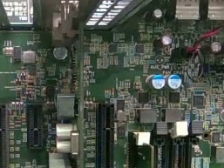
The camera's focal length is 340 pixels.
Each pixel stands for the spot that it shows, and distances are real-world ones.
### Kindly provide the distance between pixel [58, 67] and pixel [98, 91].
28 mm

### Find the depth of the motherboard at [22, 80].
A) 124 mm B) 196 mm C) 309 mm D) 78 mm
B

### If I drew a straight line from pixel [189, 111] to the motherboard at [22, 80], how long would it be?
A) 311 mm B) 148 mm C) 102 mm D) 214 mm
C

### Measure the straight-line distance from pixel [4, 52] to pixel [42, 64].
23 mm

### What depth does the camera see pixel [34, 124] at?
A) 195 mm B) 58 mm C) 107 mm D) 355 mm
A

